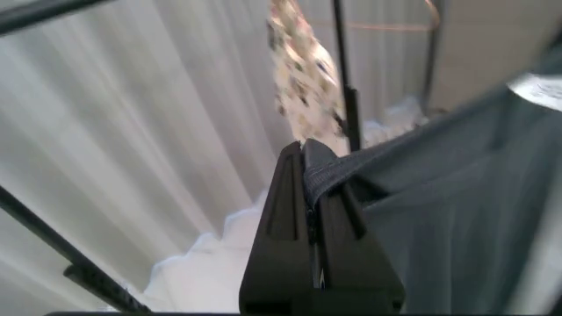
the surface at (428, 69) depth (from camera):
1.78 meters.
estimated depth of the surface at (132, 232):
1.23 meters.
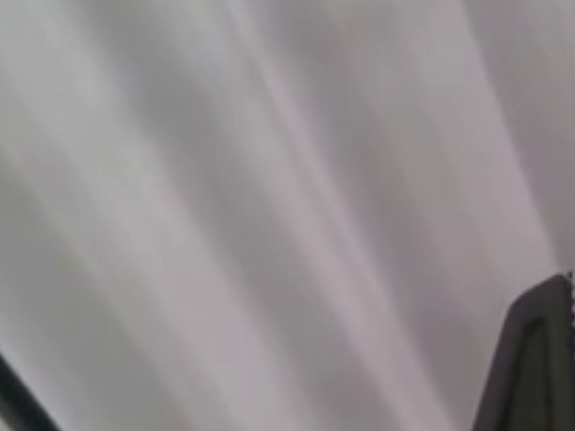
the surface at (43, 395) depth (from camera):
1.20 meters.
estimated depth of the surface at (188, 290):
1.21 meters.
